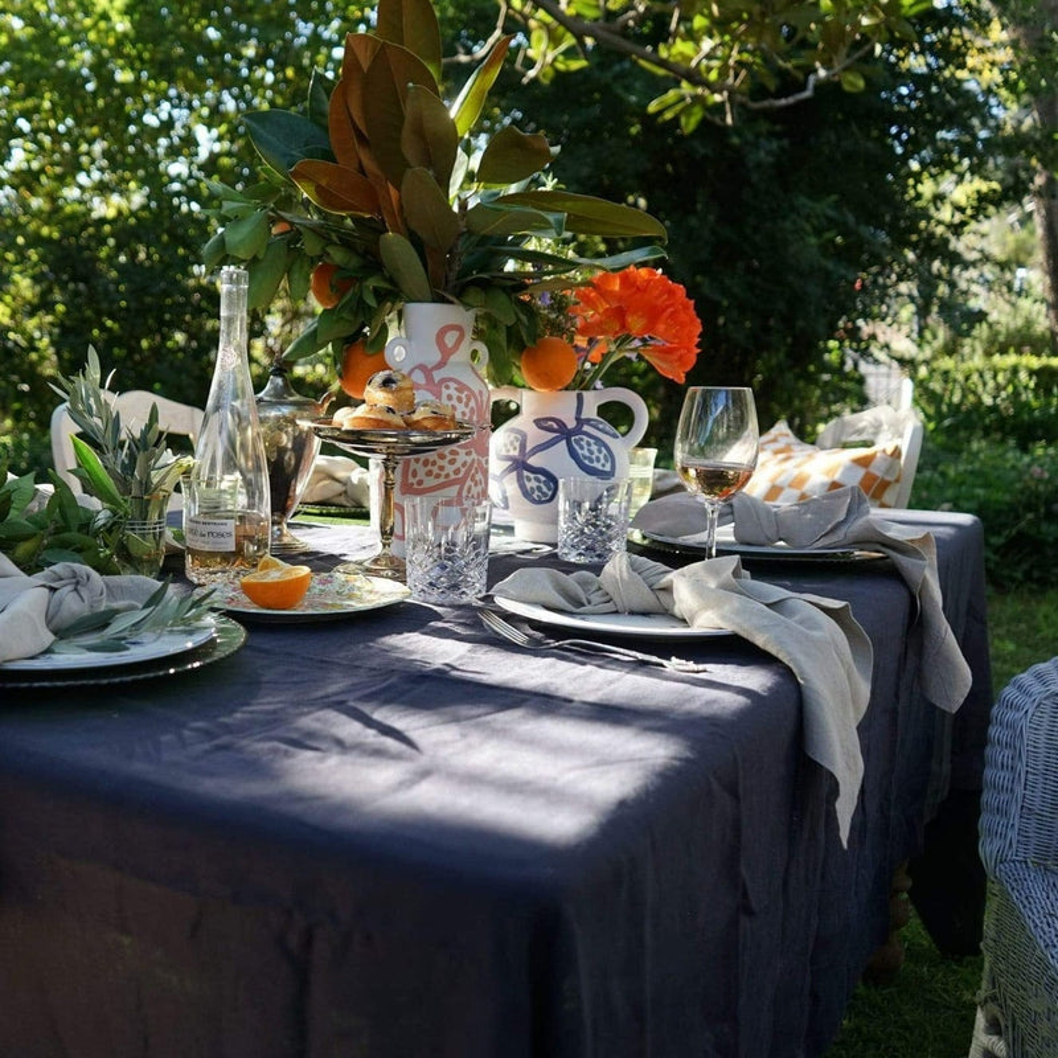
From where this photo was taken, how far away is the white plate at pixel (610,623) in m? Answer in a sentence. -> From the look of it, the white plate at pixel (610,623) is 1.63m from the camera.
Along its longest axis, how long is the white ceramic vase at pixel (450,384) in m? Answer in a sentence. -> The real-world length of the white ceramic vase at pixel (450,384) comes to approximately 0.28m.
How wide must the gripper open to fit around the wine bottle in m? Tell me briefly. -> Measured across, the wine bottle comes to 0.07m.
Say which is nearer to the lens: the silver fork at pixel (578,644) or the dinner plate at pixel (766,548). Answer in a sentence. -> The silver fork at pixel (578,644) and the dinner plate at pixel (766,548) differ in depth, and the closer of them is the silver fork.
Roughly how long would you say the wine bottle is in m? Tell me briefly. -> In real life, the wine bottle is about 0.32m long.
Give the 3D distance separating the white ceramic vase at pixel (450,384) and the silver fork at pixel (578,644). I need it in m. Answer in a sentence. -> In the real scene, the white ceramic vase at pixel (450,384) and the silver fork at pixel (578,644) are separated by 0.50m, point to point.
